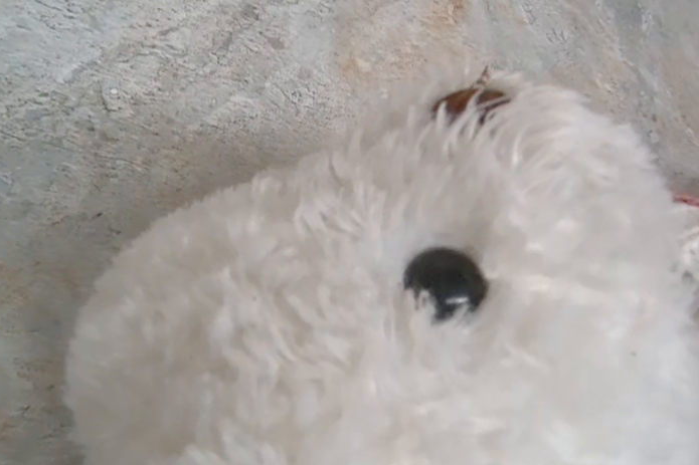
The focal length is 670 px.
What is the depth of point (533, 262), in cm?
10.4
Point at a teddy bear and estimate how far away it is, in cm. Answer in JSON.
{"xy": [517, 423], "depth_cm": 9.7}
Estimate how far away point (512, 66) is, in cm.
29.2
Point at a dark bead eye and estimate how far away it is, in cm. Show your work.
Location: (443, 276)
Opposite edges: (420, 253), (473, 310)
Apparent span = √((473 − 420)² + (310 − 253)²) = 78 px
Real span ≈ 1.1 cm
Depth = focal length × real span ÷ apparent span = 670 × 1.1 ÷ 78 = 9.4 cm
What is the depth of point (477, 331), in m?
0.099
